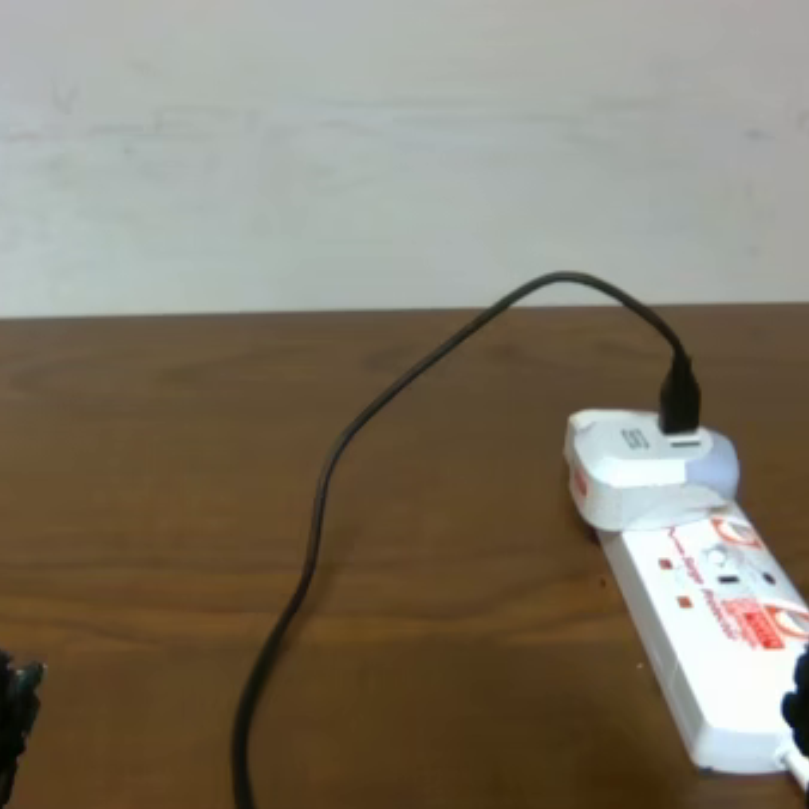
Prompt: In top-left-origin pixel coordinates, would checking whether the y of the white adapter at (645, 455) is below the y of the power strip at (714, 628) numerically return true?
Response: Yes

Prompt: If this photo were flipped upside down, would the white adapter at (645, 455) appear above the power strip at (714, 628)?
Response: No

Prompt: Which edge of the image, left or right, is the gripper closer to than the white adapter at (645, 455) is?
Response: Left

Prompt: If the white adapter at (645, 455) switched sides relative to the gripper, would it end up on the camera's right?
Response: No

